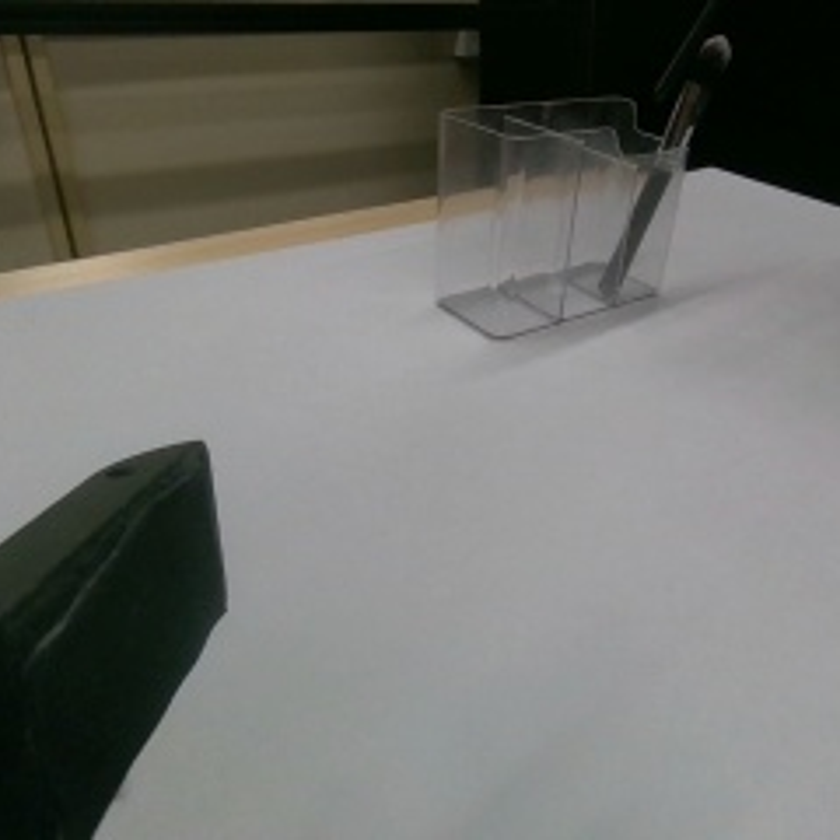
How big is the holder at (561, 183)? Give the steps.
Actual size ~ 12.1 cm
Edge pixels: (561, 103), (561, 320)
Size in the image = 320 - 103 = 217 px
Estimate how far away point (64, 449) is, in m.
0.284
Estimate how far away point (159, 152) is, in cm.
143.3
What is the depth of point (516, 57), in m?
1.389
